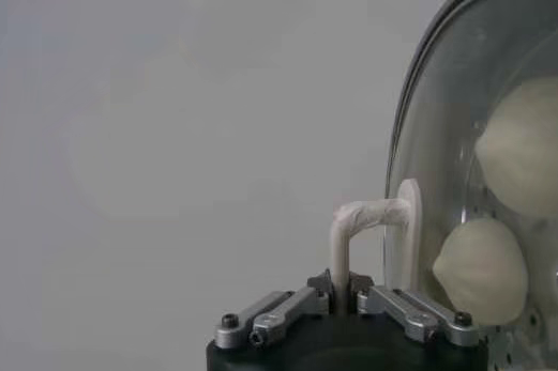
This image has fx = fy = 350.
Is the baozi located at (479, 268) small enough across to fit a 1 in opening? no
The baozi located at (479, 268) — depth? ~227 mm
